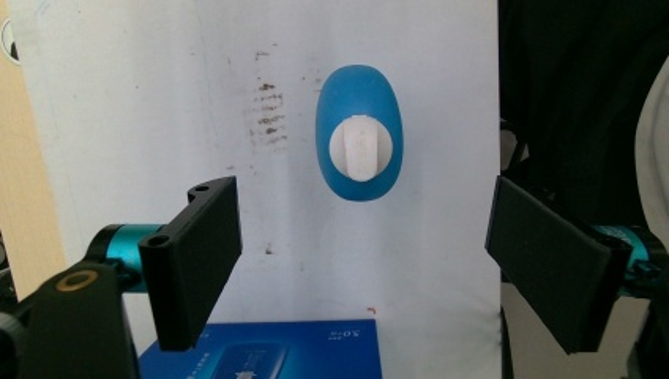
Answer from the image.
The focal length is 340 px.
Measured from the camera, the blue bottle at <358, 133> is 17 centimetres away.
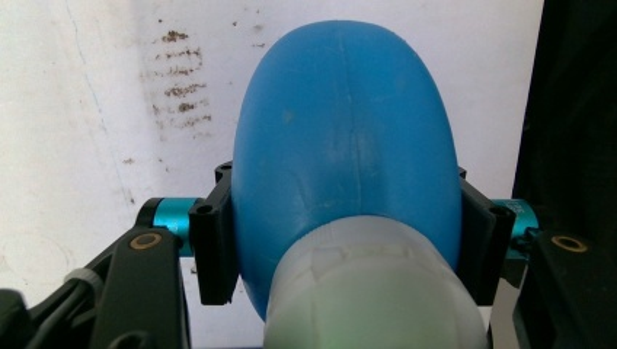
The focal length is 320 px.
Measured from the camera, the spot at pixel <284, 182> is 8 centimetres away.
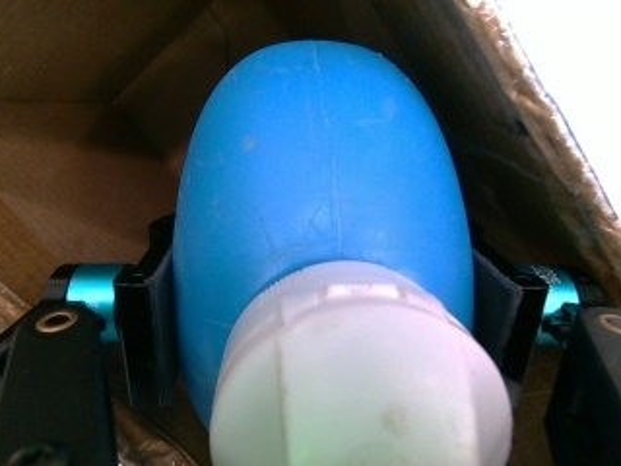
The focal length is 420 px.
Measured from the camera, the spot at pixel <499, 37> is 6 centimetres away.
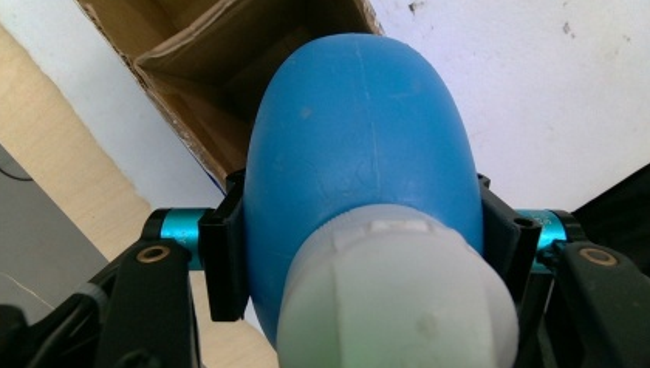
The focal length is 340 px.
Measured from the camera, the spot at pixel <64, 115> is 31 centimetres away.
